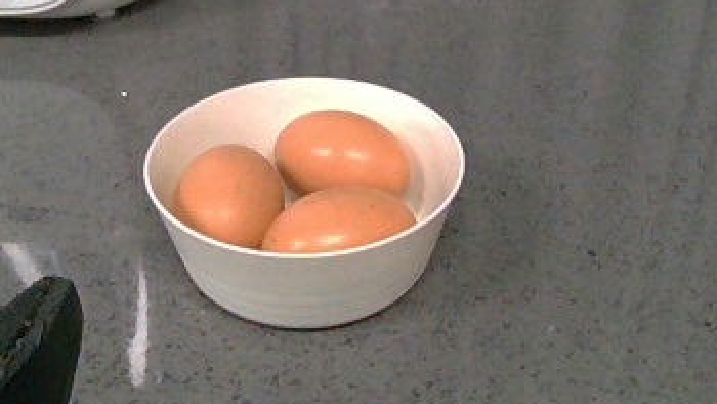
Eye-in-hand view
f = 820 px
Query: How far is it from the fingertips to the smooth orange-brown egg at x=324, y=148?
A: 8.9 inches
B: 55.7 inches
C: 30.2 inches
D: 16.4 inches
Result: A
Query: The white bowl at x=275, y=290 sits on which side of the fingers, left or right?
A: left
B: right
Result: A
Query: What's the remaining forward stroke to the white bowl?
A: 2.5 inches
B: 5.2 inches
Result: B
